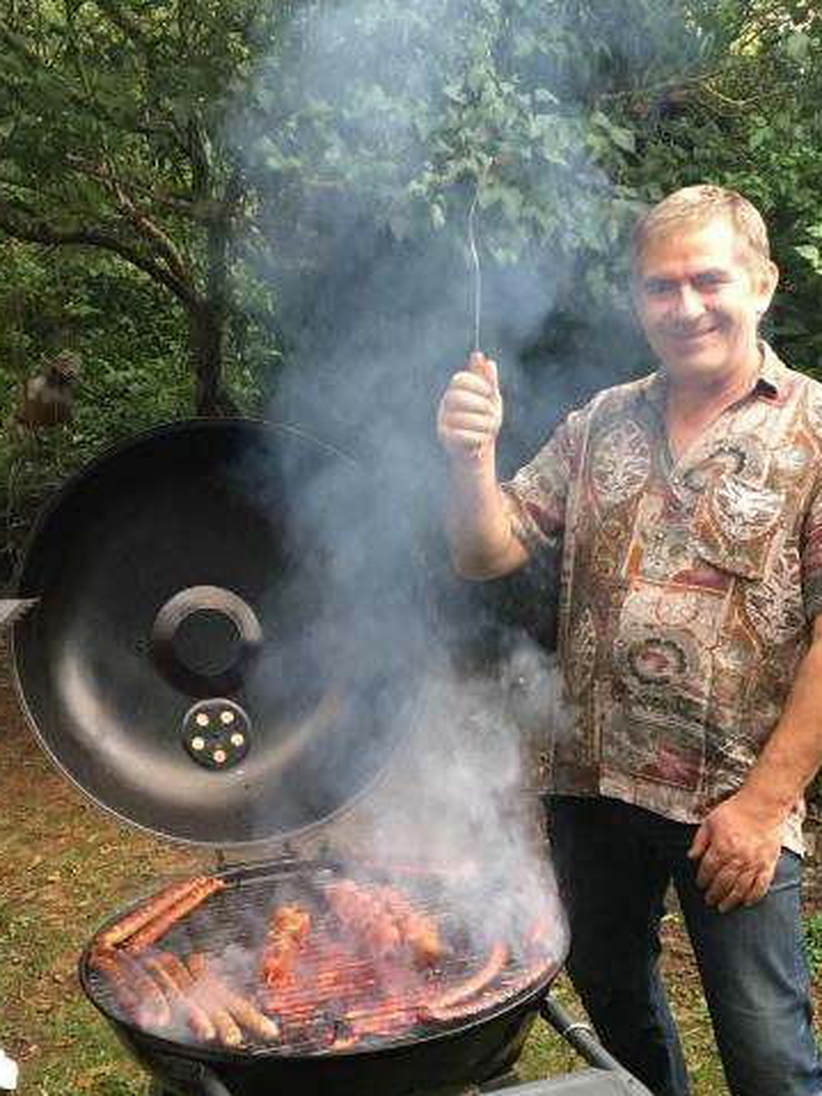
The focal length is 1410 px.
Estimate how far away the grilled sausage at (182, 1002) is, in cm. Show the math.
Opposite edges: (151, 958), (222, 1043)
Real size ≈ 17.7 cm
Apparent size = √((222 − 151)² + (1043 − 958)²) = 111 px
Distance from the camera = focal length × real size ÷ apparent size = 1410 × 17.7 ÷ 111 = 224.8 cm
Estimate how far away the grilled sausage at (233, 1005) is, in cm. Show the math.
Opposite edges: (188, 963), (274, 1043)
Real size ≈ 18.8 cm
Apparent size = √((274 − 188)² + (1043 − 963)²) = 117 px
Distance from the camera = focal length × real size ÷ apparent size = 1410 × 18.8 ÷ 117 = 226.6 cm
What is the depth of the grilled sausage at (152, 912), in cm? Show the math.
Opposite edges: (100, 952), (212, 877)
Real size ≈ 24.2 cm
Apparent size = √((212 − 100)² + (952 − 877)²) = 135 px
Distance from the camera = focal length × real size ÷ apparent size = 1410 × 24.2 ÷ 135 = 252.8 cm
